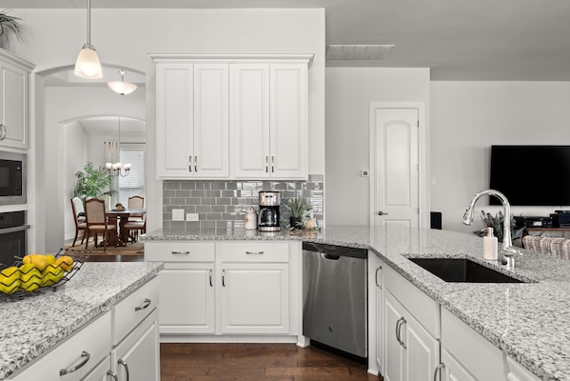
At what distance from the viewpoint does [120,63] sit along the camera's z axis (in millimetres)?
3943

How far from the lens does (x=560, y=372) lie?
903mm

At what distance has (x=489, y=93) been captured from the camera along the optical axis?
6.39 m

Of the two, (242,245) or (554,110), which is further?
(554,110)

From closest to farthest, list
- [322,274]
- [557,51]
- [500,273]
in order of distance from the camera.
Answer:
[500,273] < [322,274] < [557,51]

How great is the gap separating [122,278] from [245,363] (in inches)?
65.1

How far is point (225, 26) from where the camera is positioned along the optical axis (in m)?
3.96

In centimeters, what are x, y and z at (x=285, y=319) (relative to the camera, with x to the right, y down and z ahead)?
(0, 105, 347)

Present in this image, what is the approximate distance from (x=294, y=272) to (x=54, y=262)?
2139 millimetres

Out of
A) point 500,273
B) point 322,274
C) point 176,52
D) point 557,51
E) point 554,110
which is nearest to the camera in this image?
point 500,273

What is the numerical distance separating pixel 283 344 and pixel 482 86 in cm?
499

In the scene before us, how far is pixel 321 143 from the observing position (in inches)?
158

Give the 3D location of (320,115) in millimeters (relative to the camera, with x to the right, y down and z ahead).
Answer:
(333, -708, 4037)

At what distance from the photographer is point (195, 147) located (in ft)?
12.3

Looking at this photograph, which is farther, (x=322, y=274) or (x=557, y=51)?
(x=557, y=51)

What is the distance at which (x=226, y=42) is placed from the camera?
3.96 m

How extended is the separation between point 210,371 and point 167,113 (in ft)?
7.03

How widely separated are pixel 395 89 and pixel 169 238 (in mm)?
3789

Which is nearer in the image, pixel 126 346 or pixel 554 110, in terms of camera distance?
pixel 126 346

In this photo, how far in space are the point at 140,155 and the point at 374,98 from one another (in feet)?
25.7

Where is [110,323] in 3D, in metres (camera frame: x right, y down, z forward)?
(-0.63, 0.48, 1.54)

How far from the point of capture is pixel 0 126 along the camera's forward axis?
3362 mm

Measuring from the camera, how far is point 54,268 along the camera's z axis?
152cm
